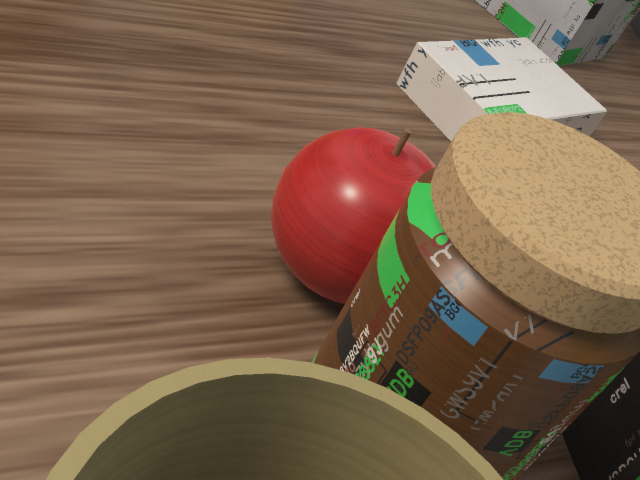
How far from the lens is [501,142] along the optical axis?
19.8 cm

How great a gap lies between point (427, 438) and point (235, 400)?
3.1 centimetres

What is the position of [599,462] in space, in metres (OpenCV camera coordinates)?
(0.094, 0.075, 0.292)

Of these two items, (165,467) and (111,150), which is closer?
(165,467)

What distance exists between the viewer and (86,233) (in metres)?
0.30

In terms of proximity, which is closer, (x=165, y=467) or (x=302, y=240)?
(x=165, y=467)

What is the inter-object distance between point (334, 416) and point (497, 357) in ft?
0.19

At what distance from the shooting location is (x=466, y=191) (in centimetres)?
18.1

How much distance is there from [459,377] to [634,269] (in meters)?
0.04

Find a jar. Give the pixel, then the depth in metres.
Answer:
(502,287), 0.180 metres

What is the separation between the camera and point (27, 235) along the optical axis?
289mm

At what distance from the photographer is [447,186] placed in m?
0.19

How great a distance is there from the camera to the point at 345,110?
418 mm

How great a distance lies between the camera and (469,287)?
18.4cm

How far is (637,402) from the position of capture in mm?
280

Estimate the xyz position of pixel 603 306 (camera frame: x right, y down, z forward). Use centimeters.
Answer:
(5.7, 1.3, 17.6)

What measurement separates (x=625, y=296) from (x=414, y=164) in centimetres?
12.9

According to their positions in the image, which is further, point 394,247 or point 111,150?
point 111,150
